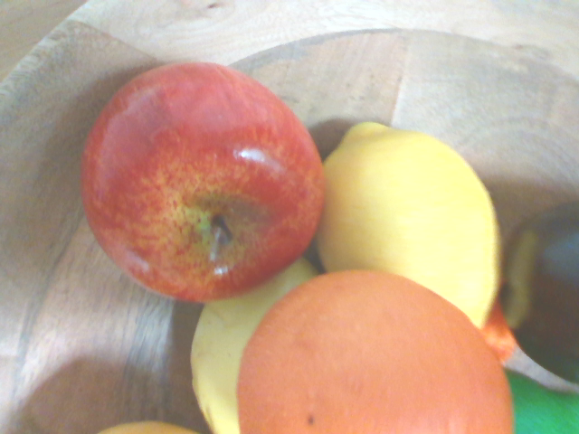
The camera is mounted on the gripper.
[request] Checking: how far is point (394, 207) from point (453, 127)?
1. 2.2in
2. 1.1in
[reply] 1
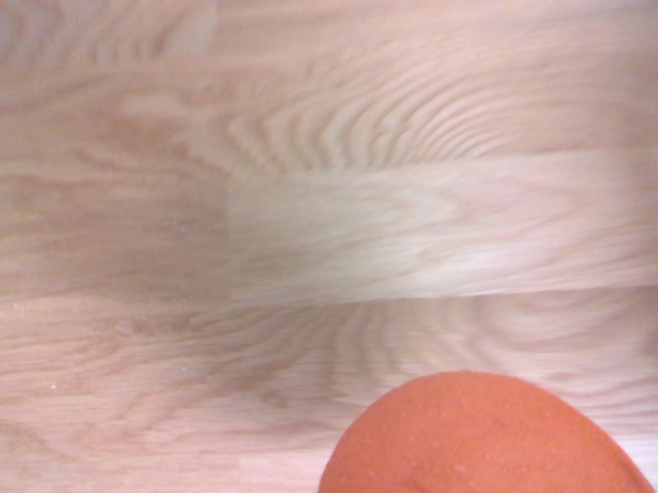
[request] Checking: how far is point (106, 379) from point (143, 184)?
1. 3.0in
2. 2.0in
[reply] 1
